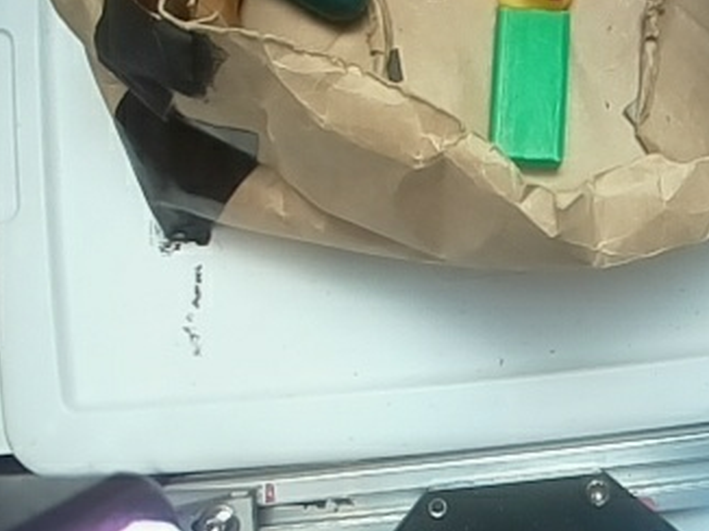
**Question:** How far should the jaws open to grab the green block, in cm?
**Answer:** Approximately 2.9 centimeters.

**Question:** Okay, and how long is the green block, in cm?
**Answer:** Approximately 6.3 centimeters.

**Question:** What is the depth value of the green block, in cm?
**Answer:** Approximately 28.2 centimeters.

